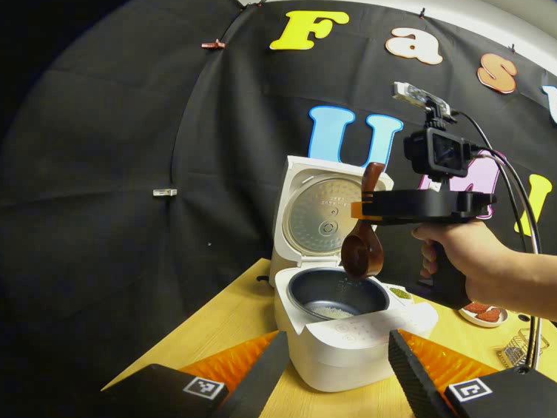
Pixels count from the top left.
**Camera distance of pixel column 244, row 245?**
It's about 936mm away.

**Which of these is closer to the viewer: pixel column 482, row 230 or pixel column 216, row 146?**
Pixel column 482, row 230 is nearer.

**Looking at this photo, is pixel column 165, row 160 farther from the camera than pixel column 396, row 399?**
yes

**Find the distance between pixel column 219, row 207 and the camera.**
920mm.

